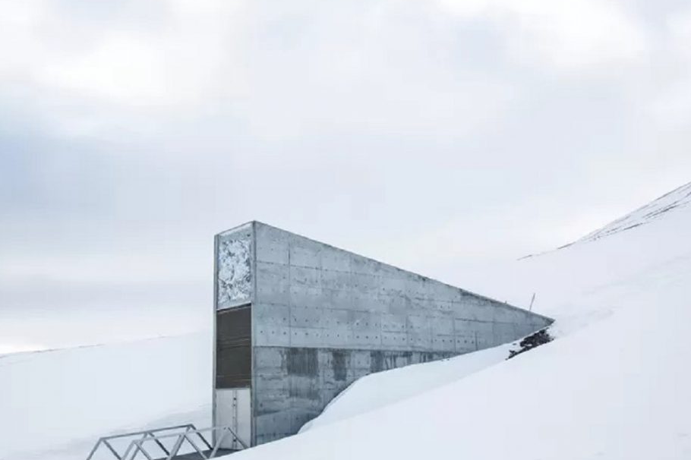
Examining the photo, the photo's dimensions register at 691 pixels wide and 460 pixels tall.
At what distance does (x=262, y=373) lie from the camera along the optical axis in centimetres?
1560

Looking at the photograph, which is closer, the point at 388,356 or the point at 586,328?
the point at 586,328

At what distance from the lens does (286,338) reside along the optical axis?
16246 mm

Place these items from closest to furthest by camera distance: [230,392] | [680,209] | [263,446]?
[263,446] → [230,392] → [680,209]

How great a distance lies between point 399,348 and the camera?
18681mm

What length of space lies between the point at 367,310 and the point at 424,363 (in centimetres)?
247

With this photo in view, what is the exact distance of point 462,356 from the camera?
20.0 meters

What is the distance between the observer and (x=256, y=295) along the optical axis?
15857 millimetres

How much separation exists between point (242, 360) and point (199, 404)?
9.16m

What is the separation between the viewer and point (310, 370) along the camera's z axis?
16532 mm

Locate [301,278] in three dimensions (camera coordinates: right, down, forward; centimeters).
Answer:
(-117, 127, 1686)

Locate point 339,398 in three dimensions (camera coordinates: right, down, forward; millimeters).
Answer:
(-172, 4409, 16807)

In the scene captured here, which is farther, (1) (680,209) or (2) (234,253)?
(1) (680,209)

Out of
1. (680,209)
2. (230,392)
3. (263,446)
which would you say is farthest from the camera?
(680,209)

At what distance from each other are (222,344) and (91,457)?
4209 millimetres

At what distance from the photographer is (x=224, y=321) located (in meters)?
17.1

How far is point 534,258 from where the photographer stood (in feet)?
132

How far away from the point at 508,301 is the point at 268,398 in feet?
61.6

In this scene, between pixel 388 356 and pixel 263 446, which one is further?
pixel 388 356

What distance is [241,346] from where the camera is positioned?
53.0 feet

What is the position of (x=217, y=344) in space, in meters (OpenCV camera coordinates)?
(-3.43, 3.07, 17.14)

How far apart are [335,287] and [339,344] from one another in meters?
1.54

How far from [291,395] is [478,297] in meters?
7.93
